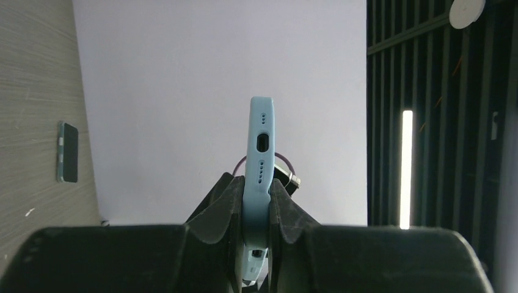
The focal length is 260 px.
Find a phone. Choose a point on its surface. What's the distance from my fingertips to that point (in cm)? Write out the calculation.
Where the fingertips would meet: at (253, 179), depth ≈ 14.9 cm
Phone: at (69, 133), depth ≈ 65.7 cm
Forward = object depth − fingertip depth = 65.7 − 14.9 = 50.8 cm
Right of the fingertips ≈ -47.4 cm
Down from the fingertips ≈ -5.2 cm
Distance = √(forward² + right² + down²) = √(50.8² + (-47.4)² + (-5.2)²) = 69.7 cm
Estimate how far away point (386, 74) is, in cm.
265.1
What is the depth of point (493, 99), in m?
1.631
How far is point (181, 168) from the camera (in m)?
0.875
